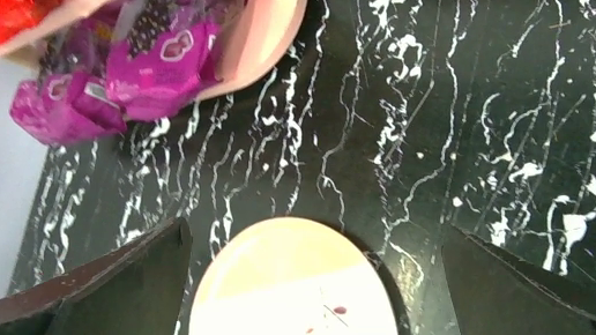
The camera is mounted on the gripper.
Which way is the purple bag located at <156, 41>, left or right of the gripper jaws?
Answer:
Left.
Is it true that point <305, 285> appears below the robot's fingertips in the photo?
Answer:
Yes.
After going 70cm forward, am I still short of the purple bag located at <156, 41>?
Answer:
No.
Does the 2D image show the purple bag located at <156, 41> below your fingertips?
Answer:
No.
